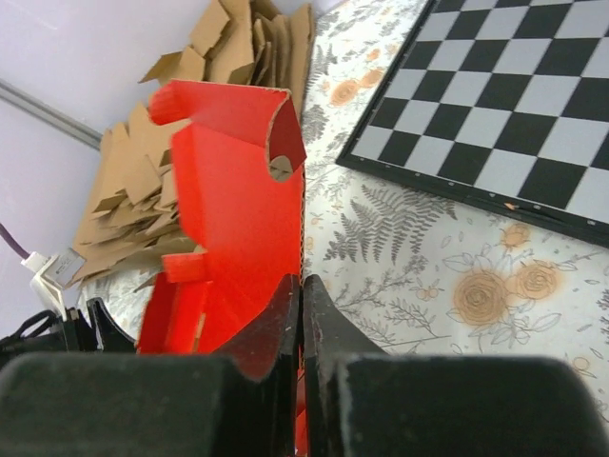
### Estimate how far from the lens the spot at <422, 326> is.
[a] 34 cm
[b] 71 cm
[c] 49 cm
a

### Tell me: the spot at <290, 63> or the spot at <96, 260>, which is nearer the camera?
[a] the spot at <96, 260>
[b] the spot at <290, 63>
b

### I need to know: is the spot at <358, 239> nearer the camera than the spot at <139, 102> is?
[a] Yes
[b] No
a

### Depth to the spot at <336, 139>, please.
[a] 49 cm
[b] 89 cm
a

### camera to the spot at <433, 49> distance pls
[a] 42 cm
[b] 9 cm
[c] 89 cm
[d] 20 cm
a

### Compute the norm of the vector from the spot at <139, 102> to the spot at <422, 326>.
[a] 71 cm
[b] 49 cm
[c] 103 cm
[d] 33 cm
a

